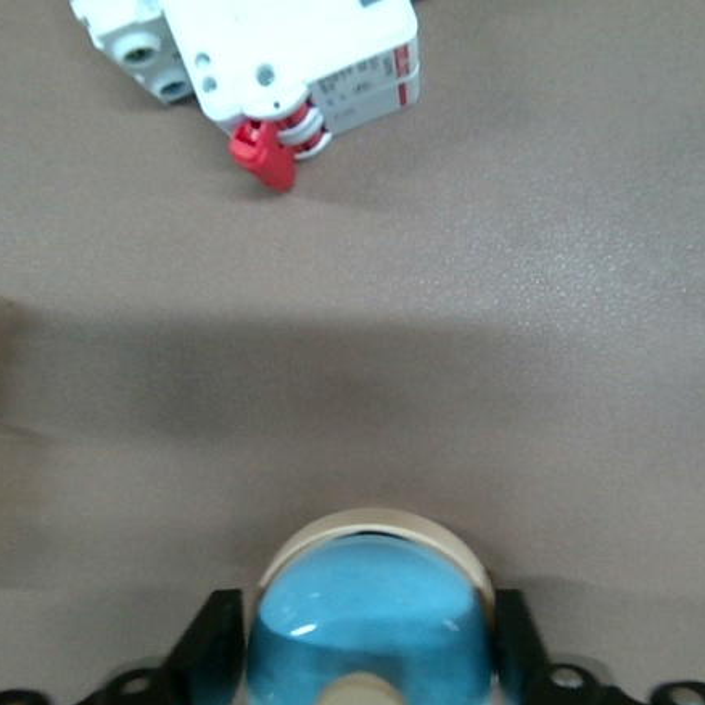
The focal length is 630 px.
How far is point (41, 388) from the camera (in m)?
0.16
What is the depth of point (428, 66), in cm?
15.0
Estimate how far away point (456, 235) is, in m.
0.15
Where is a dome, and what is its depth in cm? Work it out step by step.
Location: (372, 638)
Edges: (248, 640), (491, 640)
Size in the image = 491 - 248 = 243 px
Actual size ≈ 5.5 cm
Depth = focal length × actual size / size in the image = 630 × 5.5 / 243 = 14.3 cm
